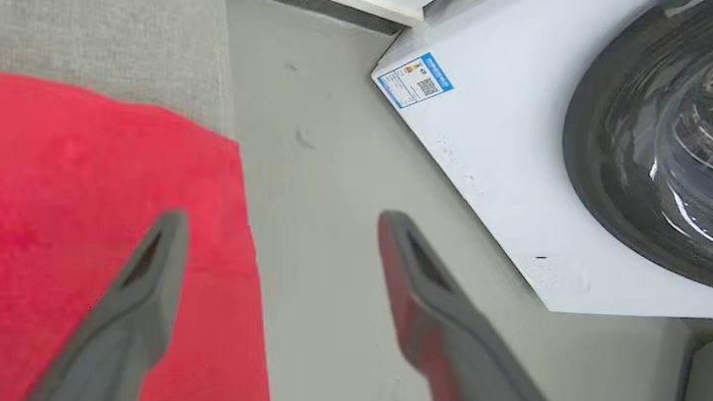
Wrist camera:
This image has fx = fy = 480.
more remote of the surface at (28, 95) and the surface at (150, 6): the surface at (150, 6)
direct distance the surface at (232, 387)–the surface at (28, 95): 141 mm
deeper object, the surface at (97, 377) vs the surface at (62, 301): the surface at (62, 301)
nearest pick (the surface at (99, 152), the surface at (196, 171)): the surface at (99, 152)
line length the surface at (62, 301) to the surface at (99, 152): 61 mm
the surface at (232, 387) depth from viewpoint: 194 mm
